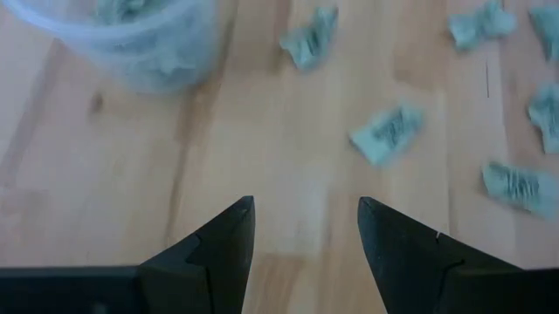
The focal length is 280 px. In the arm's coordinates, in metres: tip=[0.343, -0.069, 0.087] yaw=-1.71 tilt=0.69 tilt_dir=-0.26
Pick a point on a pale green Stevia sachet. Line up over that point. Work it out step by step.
Pale green Stevia sachet: pixel (522, 187)
Going straight down, the gripper lands at: (286, 229)
Offset right in the image ≈ 0.166 m
Offset up in the image ≈ 0.027 m
Image right, in the arm's axes = (cos(yaw), sin(yaw)) = (cos(-1.71), sin(-1.71)) = (-0.139, -0.990)
Image up, in the arm's axes = (-sin(yaw), cos(yaw)) = (0.990, -0.139)
Move = offset right · image right + offset up · image up = 0.166 · (-0.139, -0.990) + 0.027 · (0.990, -0.139) = (0.004, -0.168) m
New position = tip + move = (0.343, -0.069) + (0.004, -0.168) = (0.347, -0.237) m
Distance to move = √(0.004² + (-0.168)²) = 0.168 m
Lined up already (within 0.02 m)? 0.168 ≥ 0.02, so no
